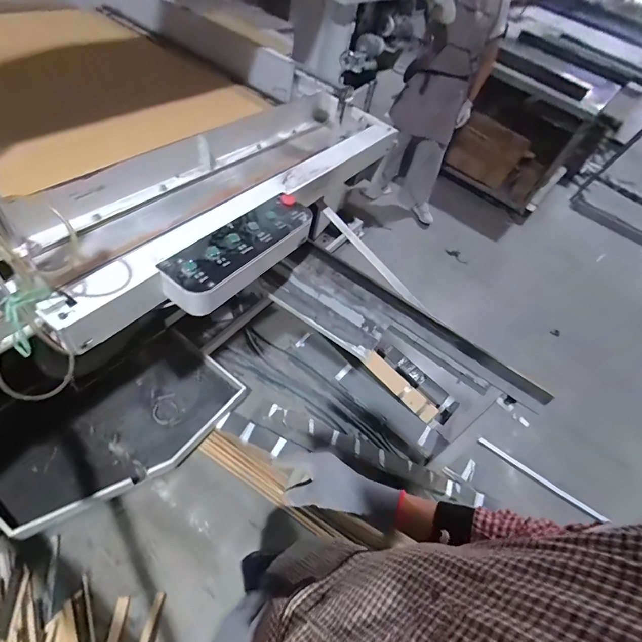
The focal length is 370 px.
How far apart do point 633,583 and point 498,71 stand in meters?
2.60

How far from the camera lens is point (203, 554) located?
125.2cm

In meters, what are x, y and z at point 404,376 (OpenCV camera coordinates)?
(0.395, 0.263, 1.770)

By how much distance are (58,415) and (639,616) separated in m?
1.49

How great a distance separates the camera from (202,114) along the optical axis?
4.260 ft

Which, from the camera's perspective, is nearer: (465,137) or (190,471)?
(190,471)

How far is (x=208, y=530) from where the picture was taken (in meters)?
1.29

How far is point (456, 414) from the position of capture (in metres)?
1.76

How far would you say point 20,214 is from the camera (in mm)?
831

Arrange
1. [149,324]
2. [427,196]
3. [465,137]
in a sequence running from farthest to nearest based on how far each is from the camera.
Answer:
[427,196] > [465,137] > [149,324]

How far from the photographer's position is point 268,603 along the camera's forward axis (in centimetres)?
47.8

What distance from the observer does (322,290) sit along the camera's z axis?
116.4cm

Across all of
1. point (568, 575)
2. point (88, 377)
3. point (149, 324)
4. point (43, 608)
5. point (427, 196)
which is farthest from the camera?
point (427, 196)

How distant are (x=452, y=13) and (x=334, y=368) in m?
1.69

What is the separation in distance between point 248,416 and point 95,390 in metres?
0.57

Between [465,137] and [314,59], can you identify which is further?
[465,137]

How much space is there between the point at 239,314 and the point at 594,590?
1742 mm

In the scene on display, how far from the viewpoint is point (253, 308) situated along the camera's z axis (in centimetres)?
179.5

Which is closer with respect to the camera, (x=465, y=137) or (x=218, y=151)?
(x=218, y=151)

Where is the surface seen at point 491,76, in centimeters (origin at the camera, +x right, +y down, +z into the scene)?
(100.2, -143.2, 218.7)

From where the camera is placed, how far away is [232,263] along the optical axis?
86.9cm

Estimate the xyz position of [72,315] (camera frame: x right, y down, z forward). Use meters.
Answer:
(-0.472, -0.011, 0.707)

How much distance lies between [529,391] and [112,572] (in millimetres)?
1365
